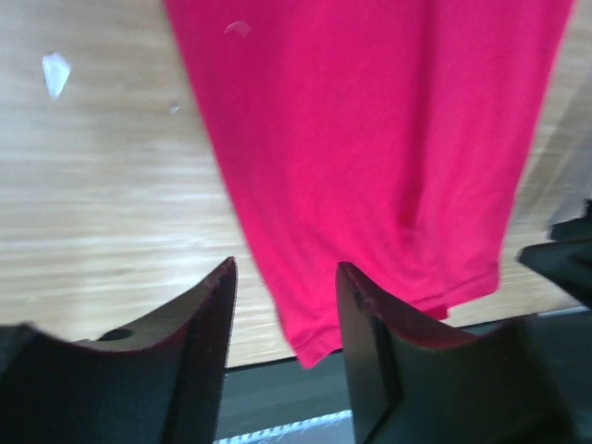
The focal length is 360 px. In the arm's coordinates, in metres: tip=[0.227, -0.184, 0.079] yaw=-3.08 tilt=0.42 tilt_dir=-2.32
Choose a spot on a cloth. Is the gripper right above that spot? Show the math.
Cloth: pixel (371, 122)
Where the gripper would land: (253, 194)
Gap right in the picture ≈ 0.065 m
Gap up in the picture ≈ 0.036 m
Picture right, in the arm's axes = (cos(yaw), sin(yaw)) = (cos(-3.08), sin(-3.08)) = (-0.998, -0.062)
Picture up, in the arm's axes = (-sin(yaw), cos(yaw)) = (0.062, -0.998)
Move = gap right * picture right + gap up * picture up = 0.065 * (-0.998, -0.062) + 0.036 * (0.062, -0.998) = (-0.063, -0.040) m
Goal = tip + move = (0.227, -0.184) + (-0.063, -0.040) = (0.164, -0.224) m
Length of the move = sqrt((-0.063)^2 + (-0.040)^2) = 0.075 m
Lined up (within 0.02 m)? 0.075 >= 0.02, so no
